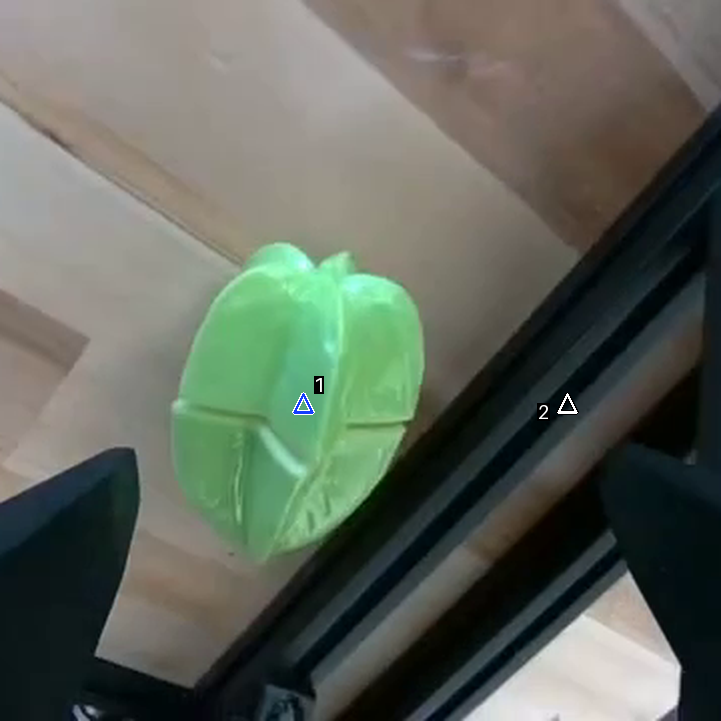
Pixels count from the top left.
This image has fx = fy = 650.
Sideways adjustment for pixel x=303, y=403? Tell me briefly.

1.3 centimeters left to line up with pixel x=303, y=403.

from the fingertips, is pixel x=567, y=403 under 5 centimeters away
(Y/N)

N

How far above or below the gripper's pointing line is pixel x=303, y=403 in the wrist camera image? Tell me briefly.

You need 0.4 centimeters up.

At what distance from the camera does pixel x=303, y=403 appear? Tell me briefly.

Roughly 12.7 centimeters.

